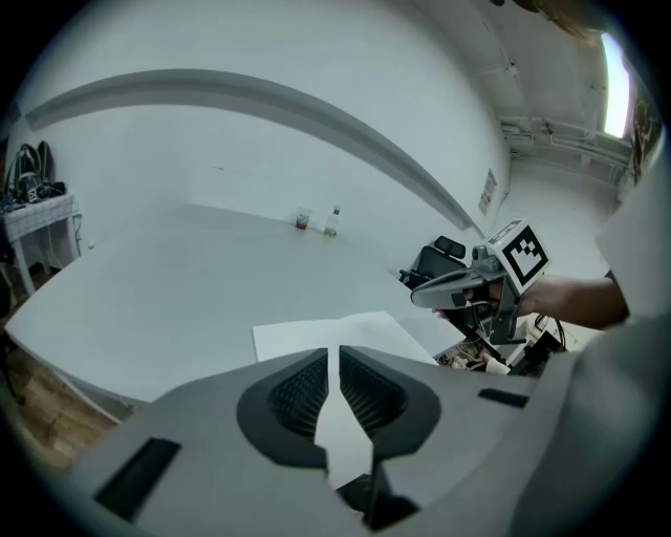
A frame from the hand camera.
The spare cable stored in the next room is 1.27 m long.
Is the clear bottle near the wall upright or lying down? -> Standing upright
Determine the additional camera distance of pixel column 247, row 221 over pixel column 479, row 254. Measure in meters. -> around 0.506 m
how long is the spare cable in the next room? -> 1.27 m
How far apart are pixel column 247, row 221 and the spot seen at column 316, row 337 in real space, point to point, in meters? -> around 0.682 m
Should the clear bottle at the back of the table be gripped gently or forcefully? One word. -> Gently
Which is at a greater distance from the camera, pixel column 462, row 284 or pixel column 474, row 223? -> pixel column 474, row 223
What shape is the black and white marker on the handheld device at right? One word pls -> Square
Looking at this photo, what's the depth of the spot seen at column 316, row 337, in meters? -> around 0.236 m
